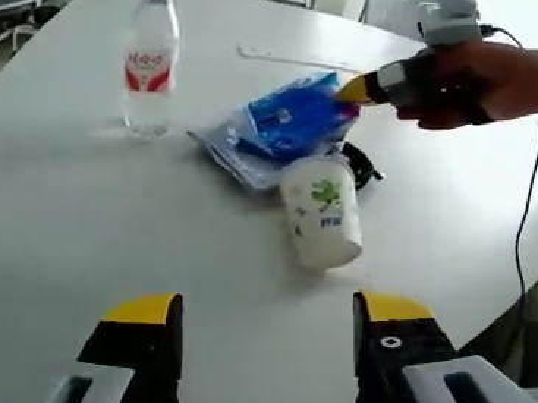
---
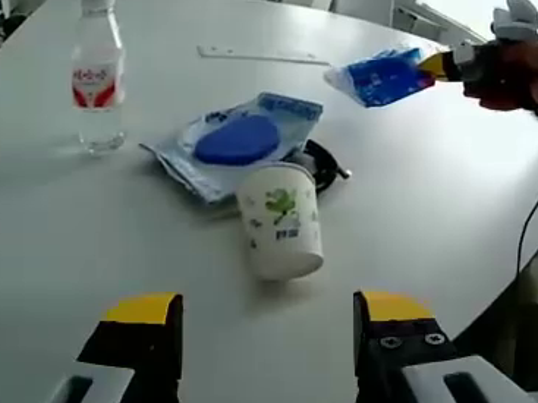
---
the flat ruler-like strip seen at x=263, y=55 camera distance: 24.0 inches
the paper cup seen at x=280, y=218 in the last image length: 3.6 inches
